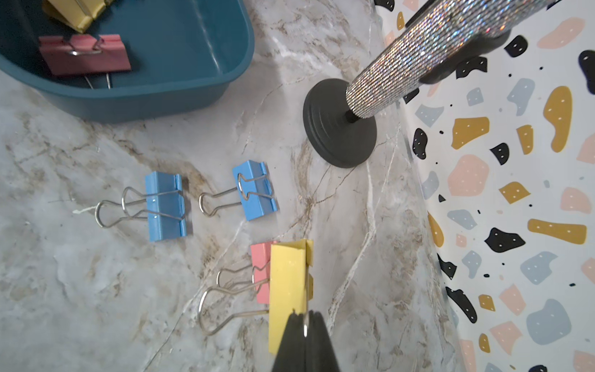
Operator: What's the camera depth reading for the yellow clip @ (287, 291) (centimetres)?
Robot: 11.5
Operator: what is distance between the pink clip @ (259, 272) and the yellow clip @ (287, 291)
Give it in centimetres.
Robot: 12.0
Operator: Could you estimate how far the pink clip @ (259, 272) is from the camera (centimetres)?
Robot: 22.8
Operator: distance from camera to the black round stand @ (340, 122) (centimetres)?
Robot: 30.1
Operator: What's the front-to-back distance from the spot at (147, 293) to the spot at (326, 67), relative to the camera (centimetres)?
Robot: 14.0
